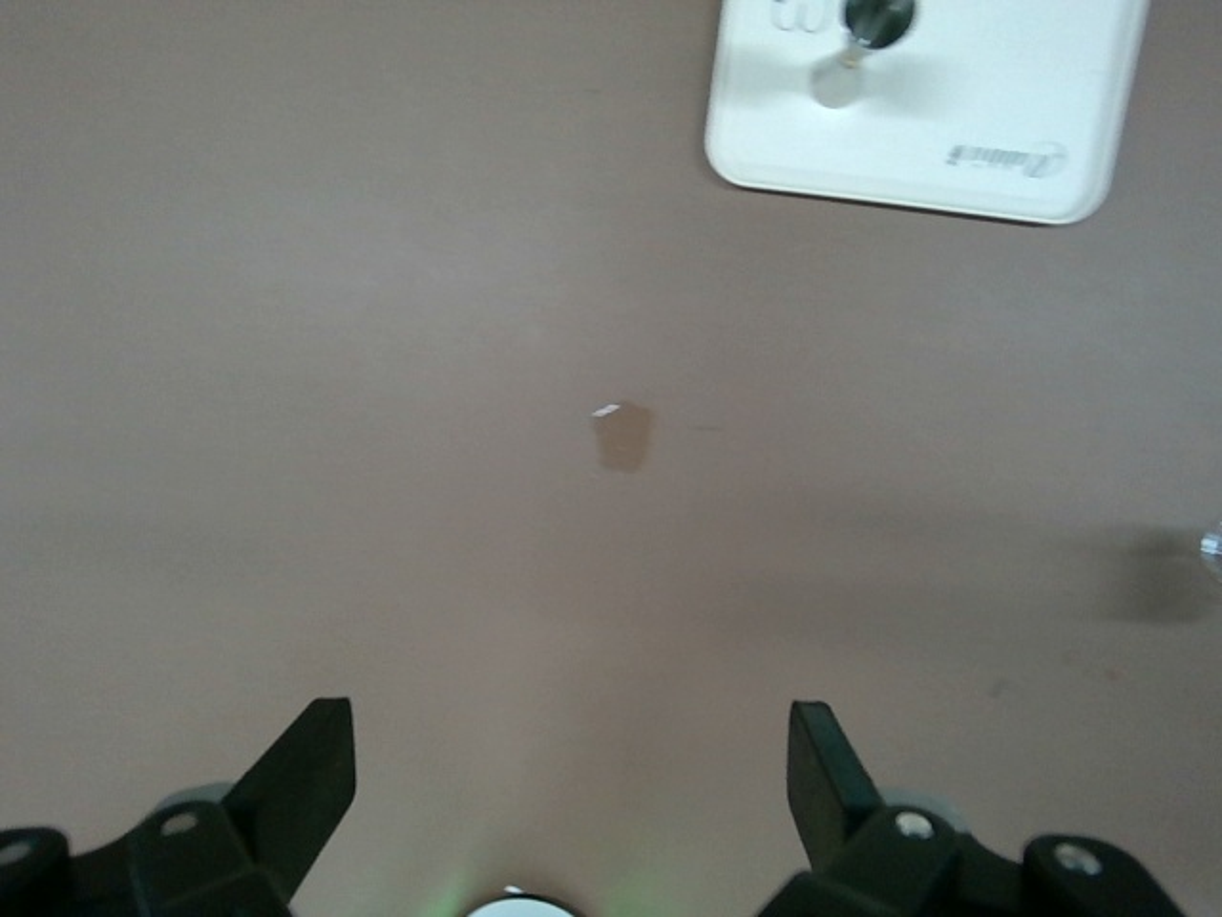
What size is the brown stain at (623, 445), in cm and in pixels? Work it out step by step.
Actual size ≈ 5.7 cm
Opposite edges: (623, 402), (623, 470)
Apparent size = 470 − 402 = 68 px
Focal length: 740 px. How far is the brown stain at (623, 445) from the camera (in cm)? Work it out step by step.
Distance = focal length × actual size / apparent size = 740 × 5.7 / 68 = 62.0 cm
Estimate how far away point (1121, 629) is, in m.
0.624
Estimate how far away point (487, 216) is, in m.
0.599
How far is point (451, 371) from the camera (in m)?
0.618
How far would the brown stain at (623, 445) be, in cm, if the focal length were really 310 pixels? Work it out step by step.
Distance = focal length × actual size / apparent size = 310 × 5.7 / 68 = 26.0 cm
